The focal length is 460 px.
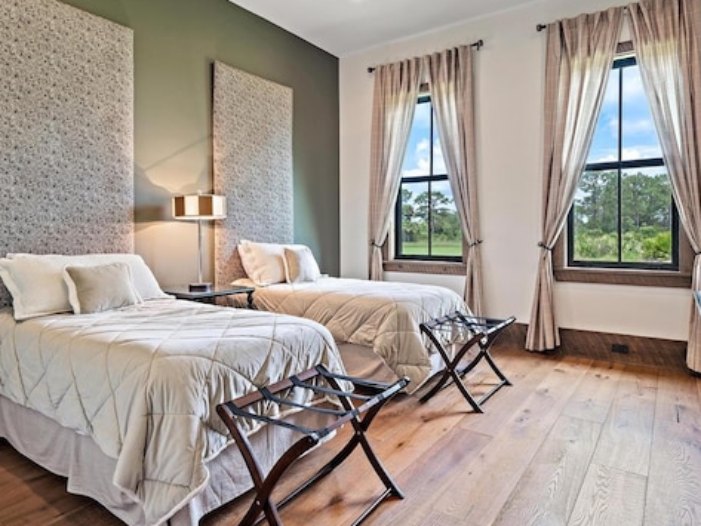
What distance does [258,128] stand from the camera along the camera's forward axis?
4.48m

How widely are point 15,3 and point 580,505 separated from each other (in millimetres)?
3996

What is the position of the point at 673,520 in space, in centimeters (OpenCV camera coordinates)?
(122, 97, 176)

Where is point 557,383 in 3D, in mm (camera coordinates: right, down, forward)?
(1515, 871, 3376)

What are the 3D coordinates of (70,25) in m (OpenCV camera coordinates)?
(-1.85, -1.57, 3.04)

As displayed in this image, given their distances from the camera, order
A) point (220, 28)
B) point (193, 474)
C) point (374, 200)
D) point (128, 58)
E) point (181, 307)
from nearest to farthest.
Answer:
point (193, 474) → point (181, 307) → point (128, 58) → point (220, 28) → point (374, 200)

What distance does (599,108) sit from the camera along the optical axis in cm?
382

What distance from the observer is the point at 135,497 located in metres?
1.66

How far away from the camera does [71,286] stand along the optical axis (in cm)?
262

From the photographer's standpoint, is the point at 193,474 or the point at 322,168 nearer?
the point at 193,474

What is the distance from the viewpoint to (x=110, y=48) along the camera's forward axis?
10.7ft

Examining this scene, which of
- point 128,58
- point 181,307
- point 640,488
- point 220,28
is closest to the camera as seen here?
point 640,488

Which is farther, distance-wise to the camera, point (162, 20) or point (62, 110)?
point (162, 20)

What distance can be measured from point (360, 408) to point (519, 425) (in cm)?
139

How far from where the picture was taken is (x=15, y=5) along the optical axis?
2.79 m

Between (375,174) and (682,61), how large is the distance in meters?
2.90

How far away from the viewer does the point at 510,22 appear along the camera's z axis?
427 centimetres

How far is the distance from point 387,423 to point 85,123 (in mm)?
2790

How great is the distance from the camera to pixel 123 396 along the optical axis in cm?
175

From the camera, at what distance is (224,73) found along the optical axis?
4.11 metres

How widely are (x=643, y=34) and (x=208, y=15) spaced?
3628 millimetres

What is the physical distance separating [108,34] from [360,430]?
3.19 m

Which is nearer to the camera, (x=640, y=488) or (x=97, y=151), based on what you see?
(x=640, y=488)
